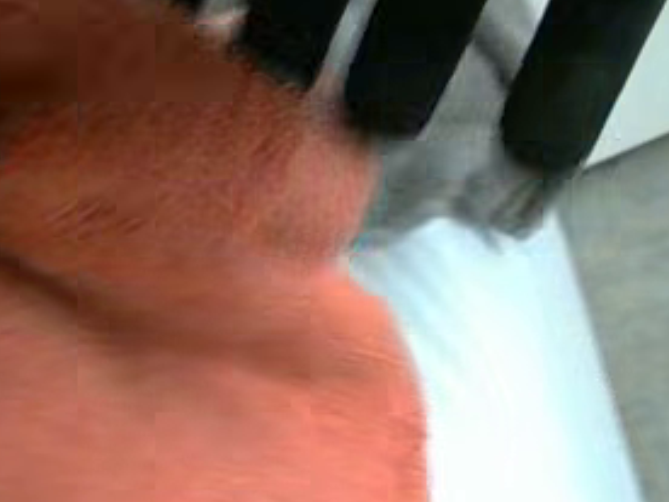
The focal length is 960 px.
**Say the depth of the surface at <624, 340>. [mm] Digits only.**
779

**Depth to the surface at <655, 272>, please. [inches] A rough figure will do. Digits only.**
31

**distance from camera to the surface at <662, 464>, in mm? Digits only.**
709

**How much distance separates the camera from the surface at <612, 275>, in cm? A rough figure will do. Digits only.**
82

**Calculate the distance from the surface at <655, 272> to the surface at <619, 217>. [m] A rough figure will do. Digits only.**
0.07

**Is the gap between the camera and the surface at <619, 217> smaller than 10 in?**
No

